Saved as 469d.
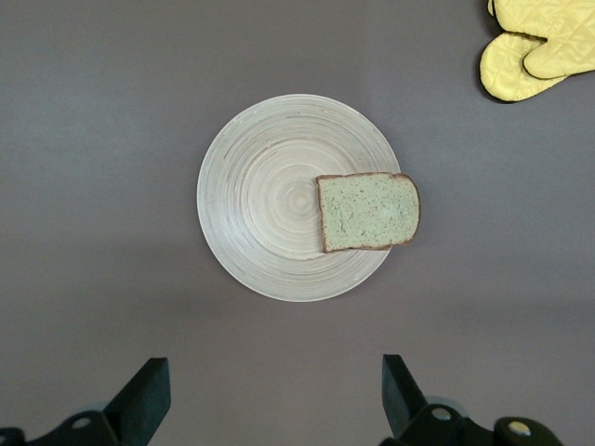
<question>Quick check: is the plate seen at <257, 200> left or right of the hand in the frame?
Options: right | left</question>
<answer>left</answer>
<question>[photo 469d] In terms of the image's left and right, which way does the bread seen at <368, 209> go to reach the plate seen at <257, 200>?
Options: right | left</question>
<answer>left</answer>
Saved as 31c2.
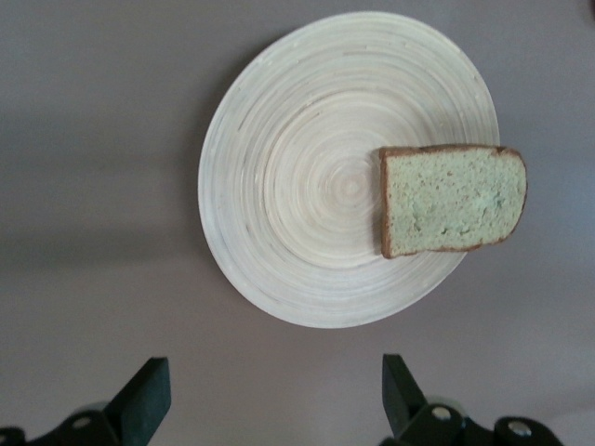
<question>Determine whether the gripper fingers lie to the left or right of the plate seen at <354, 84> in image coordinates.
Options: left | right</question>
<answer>left</answer>
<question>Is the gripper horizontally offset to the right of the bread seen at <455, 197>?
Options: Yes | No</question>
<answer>No</answer>
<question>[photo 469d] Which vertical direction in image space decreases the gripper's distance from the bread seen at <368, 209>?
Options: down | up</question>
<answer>up</answer>
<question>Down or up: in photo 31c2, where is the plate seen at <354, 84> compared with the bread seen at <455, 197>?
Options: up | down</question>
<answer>up</answer>
